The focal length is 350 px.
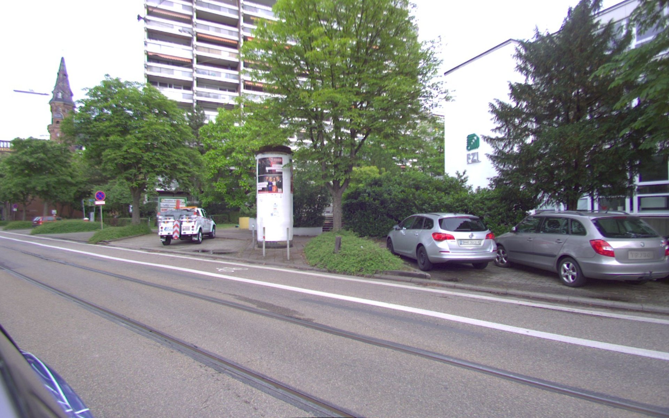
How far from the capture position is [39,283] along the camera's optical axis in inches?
318

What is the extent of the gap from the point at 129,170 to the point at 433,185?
20.9 metres

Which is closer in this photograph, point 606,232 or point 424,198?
point 606,232

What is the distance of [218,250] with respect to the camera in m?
15.4

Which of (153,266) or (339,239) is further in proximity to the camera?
(339,239)

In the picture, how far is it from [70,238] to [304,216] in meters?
18.3

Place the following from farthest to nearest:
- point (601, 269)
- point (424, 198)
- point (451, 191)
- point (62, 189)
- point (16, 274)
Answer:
point (62, 189), point (451, 191), point (424, 198), point (16, 274), point (601, 269)

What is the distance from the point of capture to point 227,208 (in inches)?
1683

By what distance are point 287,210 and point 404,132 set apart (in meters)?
5.57

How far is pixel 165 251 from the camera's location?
51.1 feet

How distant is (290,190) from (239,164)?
2479 centimetres

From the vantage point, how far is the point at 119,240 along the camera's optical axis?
21.3m

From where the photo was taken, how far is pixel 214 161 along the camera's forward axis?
3435cm

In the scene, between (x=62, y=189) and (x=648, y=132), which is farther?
(x=62, y=189)

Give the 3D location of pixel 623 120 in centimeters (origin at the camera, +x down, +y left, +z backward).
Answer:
(-251, -865, -1022)

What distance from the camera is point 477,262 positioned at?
8317 millimetres

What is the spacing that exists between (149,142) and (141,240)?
6.12m

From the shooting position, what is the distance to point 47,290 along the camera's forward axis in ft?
23.6

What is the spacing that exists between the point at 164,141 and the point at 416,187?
16052mm

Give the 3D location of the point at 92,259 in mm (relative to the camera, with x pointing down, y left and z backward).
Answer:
(1854, 8714, -12785)

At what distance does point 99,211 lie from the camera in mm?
44688

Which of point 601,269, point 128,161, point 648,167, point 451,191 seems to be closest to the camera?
point 601,269

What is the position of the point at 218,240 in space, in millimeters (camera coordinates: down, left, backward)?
(1871, 6596, -20757)
